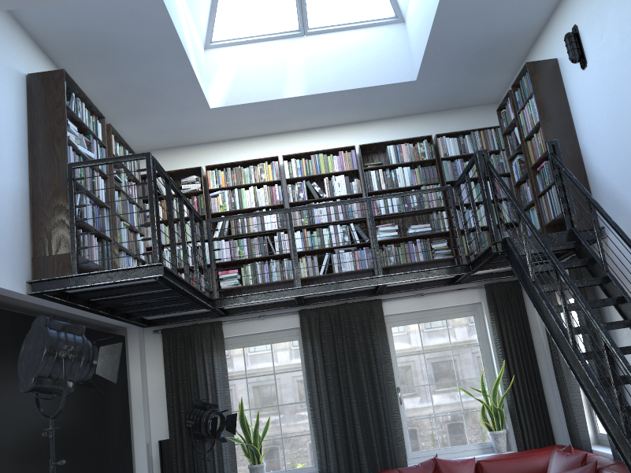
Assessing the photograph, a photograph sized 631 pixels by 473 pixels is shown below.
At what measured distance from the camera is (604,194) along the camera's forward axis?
586cm

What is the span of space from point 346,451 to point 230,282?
7.16 feet

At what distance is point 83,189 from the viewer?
215 inches

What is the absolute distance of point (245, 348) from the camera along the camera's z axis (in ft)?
26.4

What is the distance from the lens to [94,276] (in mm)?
4888

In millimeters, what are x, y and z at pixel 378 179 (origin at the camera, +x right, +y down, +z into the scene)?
(723, -661, 7995)

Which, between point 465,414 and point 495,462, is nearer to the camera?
point 495,462

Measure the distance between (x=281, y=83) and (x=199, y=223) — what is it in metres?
1.74

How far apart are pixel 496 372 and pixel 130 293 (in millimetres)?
4278

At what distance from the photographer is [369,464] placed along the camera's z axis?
7.55m

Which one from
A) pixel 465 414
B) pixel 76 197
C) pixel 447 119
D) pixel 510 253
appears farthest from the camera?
pixel 447 119

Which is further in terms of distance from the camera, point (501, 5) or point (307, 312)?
point (307, 312)

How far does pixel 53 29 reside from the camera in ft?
17.7

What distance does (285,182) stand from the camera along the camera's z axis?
826 centimetres

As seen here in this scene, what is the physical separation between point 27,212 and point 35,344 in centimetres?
177

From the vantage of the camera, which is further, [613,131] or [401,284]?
[401,284]

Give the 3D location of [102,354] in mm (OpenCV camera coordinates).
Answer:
(-1112, 613, 3674)

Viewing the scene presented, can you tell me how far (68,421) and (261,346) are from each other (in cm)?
272

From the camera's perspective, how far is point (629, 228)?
551 centimetres

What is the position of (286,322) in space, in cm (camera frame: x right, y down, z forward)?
(-33, 96, 794)

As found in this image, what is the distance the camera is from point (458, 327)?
8.04 metres

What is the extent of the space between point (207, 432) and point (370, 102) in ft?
12.8

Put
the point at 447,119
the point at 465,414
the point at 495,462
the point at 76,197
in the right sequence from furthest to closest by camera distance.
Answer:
the point at 447,119 > the point at 465,414 > the point at 495,462 > the point at 76,197
